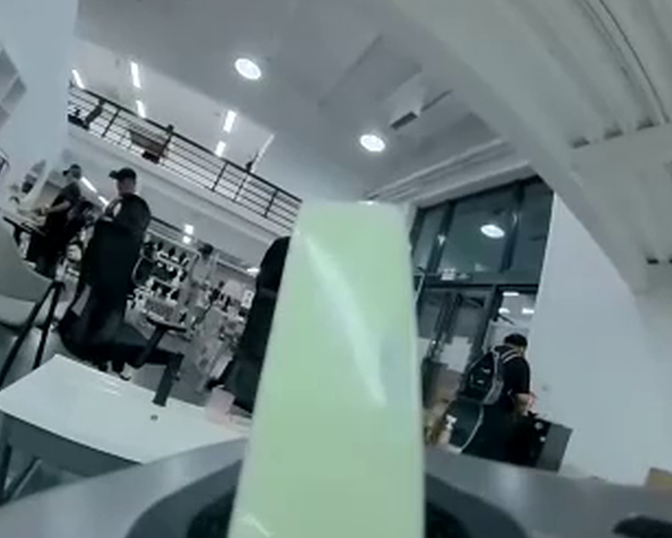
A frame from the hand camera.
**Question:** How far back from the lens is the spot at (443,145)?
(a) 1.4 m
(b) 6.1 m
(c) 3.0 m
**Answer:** b

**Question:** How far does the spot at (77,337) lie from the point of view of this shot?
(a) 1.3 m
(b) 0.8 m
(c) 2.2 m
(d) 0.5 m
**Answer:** a

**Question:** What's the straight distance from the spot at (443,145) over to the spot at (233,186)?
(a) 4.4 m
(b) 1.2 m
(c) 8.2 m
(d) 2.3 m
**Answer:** a

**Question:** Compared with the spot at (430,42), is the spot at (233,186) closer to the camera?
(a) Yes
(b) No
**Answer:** b

